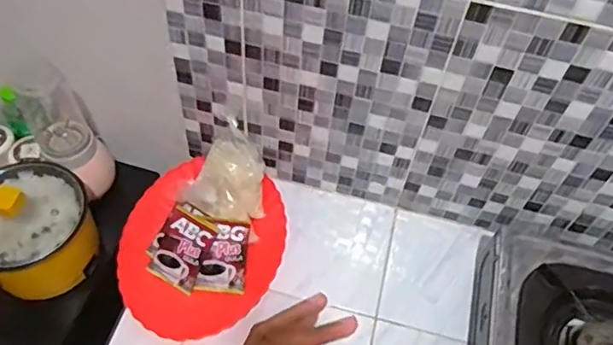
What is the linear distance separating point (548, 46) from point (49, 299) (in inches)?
28.66

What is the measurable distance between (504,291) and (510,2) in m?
0.346

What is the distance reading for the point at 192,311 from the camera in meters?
0.762

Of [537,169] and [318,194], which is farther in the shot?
[318,194]

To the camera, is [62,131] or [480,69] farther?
[62,131]

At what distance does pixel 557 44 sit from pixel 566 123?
12.0cm

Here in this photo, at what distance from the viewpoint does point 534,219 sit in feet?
2.659

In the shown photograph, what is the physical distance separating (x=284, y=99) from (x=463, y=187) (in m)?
0.288

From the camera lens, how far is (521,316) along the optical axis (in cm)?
67.0

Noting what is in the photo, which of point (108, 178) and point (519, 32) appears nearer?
point (519, 32)

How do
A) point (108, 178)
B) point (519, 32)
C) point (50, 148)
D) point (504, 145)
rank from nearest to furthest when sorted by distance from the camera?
point (519, 32) → point (504, 145) → point (50, 148) → point (108, 178)

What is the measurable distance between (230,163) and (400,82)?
0.265m

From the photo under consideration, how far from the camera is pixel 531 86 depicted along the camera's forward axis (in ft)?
2.071

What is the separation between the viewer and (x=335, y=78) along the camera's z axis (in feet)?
2.284

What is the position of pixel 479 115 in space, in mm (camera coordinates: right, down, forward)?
(215, -70, 685)

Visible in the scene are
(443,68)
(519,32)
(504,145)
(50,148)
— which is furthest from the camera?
(50,148)

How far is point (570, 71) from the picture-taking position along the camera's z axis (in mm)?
601

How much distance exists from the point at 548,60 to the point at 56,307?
0.724 m

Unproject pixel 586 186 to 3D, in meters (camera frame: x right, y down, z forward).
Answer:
(0.372, 0.019, 0.734)

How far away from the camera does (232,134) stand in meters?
0.800

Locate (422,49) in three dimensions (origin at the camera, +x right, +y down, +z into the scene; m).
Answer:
(0.132, -0.140, 0.632)

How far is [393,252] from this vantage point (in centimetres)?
83.6

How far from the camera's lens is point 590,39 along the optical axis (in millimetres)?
565
